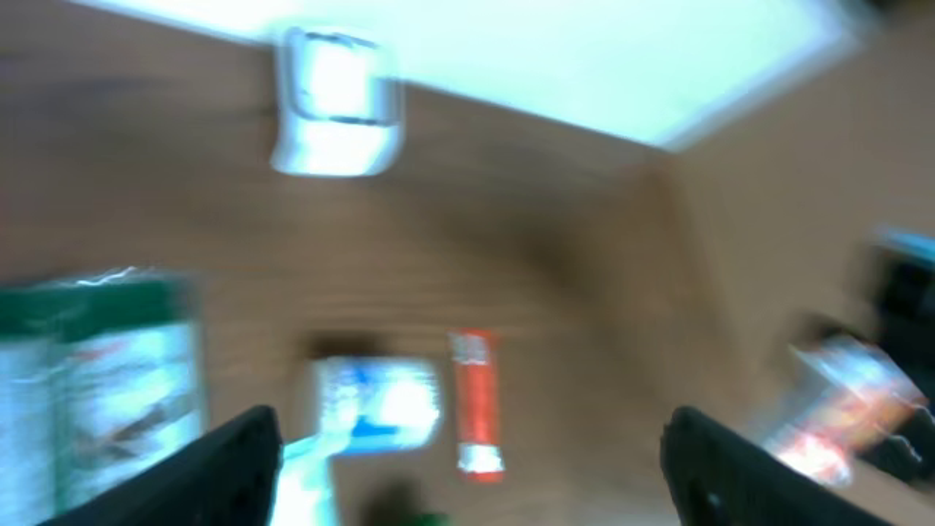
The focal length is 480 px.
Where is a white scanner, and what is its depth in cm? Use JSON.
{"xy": [339, 100], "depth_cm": 44.7}
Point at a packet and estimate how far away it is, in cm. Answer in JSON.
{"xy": [845, 412], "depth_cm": 21.2}
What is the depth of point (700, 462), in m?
0.09
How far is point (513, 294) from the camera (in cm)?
60.0
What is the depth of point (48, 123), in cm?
35.7
